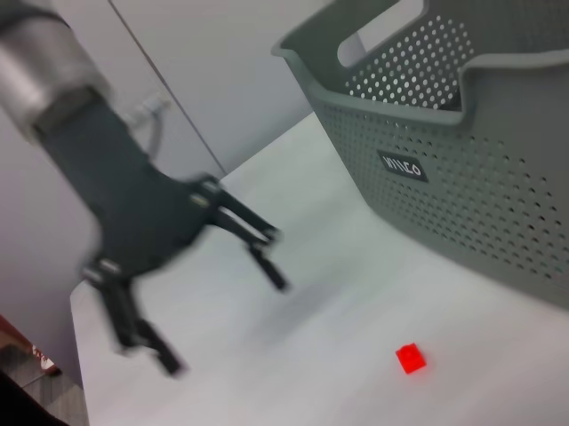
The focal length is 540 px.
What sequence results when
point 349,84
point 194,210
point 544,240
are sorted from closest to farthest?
point 544,240 < point 194,210 < point 349,84

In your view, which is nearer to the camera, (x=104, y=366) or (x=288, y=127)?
(x=104, y=366)

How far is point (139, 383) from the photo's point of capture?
547mm

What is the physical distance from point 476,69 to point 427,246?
23.8 cm

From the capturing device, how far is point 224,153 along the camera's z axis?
34.14 inches

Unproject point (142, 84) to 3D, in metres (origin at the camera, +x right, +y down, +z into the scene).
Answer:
(-0.211, -0.187, 0.775)

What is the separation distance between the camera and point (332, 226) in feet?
1.933

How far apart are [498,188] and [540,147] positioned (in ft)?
0.175

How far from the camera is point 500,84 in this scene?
26.0cm

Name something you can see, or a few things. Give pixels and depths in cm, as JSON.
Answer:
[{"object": "bin", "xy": [498, 205], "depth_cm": 33.5}]

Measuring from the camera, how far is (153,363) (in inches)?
22.16

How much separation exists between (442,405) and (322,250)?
236mm

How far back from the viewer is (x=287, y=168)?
30.32 inches

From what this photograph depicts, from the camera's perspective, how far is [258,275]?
1.935 ft

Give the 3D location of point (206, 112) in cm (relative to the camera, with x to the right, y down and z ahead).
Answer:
(-12.9, -16.0, 83.2)

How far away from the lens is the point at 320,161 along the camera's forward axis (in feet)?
2.400

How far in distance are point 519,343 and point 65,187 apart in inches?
25.24

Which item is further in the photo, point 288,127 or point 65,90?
point 288,127
